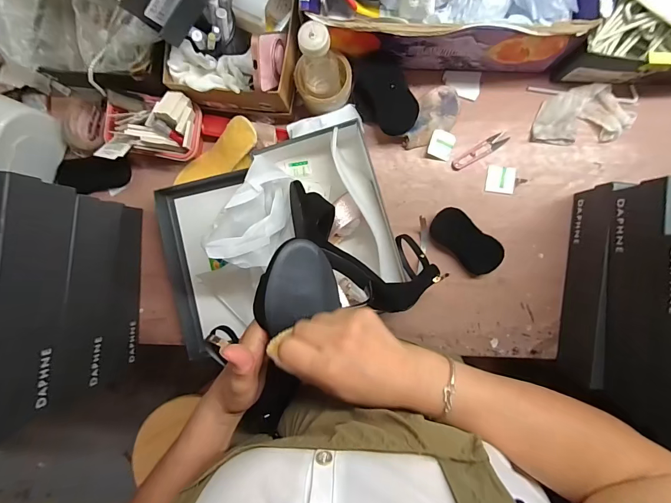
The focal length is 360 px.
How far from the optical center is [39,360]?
0.43 meters

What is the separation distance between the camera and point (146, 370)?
1484 mm

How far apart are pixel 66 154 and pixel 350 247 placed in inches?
21.94

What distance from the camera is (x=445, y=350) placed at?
0.62m

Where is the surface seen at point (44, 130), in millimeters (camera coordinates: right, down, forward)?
(-494, -206, 597)

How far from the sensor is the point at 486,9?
19.73 inches

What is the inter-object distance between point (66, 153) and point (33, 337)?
1.302ft

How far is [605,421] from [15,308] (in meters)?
0.59

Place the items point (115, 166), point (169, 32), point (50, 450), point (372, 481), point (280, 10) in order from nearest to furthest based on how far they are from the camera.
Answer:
point (372, 481) → point (169, 32) → point (280, 10) → point (115, 166) → point (50, 450)

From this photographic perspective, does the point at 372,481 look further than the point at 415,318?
No

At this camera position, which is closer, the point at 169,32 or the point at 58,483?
the point at 169,32

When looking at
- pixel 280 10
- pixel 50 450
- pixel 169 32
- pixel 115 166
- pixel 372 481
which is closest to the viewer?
pixel 372 481

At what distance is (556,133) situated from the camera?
0.59 meters

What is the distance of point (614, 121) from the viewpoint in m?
0.58

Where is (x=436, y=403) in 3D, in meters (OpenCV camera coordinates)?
(0.085, 0.129, 0.304)

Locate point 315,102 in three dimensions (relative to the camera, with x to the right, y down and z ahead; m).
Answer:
(-0.032, -0.240, 0.569)

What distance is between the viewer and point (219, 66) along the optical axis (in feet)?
1.80

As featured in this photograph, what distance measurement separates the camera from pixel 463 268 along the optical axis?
24.31 inches

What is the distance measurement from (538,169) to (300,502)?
59.9 cm

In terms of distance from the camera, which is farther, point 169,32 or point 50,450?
point 50,450

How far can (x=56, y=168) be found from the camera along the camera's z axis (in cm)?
63.9

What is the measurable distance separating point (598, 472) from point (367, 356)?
198mm

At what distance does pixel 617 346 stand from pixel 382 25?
536 millimetres
